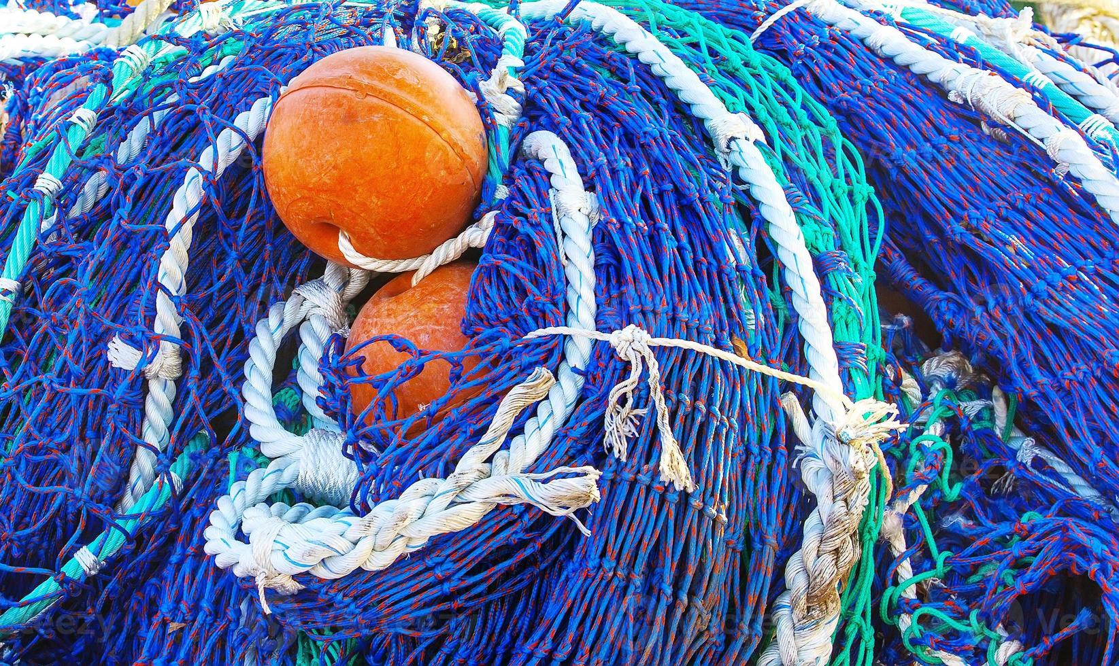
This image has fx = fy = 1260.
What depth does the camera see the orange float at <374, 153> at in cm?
108.0

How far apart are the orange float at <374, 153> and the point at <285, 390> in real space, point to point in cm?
28.1

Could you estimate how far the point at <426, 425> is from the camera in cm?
110.5

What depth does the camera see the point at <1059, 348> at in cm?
115.5

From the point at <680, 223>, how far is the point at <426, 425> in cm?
30.0

